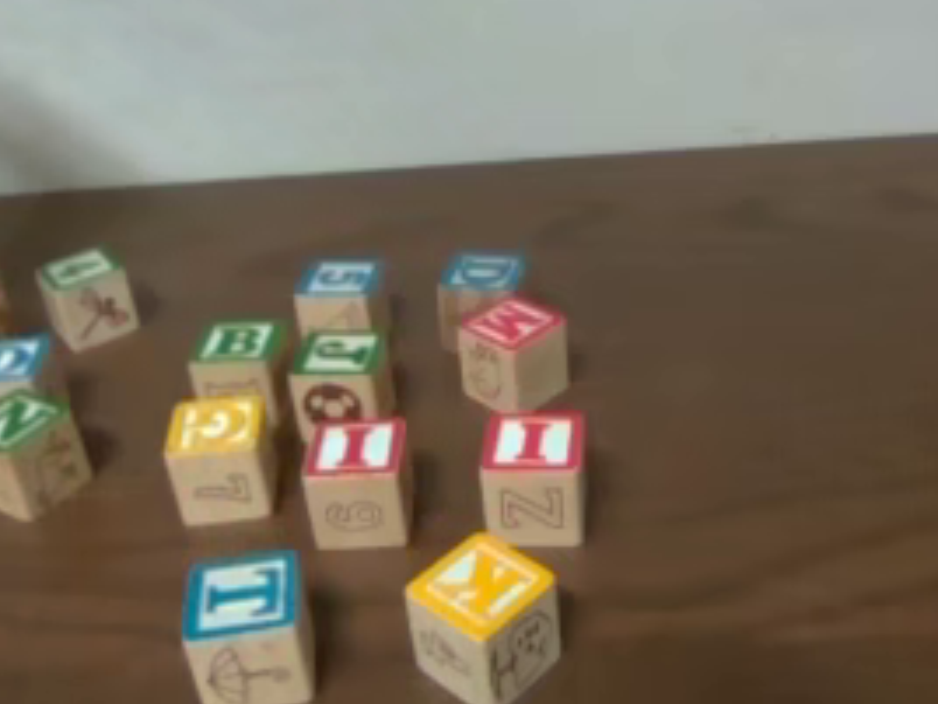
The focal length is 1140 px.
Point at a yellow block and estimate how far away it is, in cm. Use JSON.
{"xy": [484, 583], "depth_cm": 30.4}
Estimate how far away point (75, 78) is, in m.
0.605
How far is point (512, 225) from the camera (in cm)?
55.6
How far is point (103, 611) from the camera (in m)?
0.349
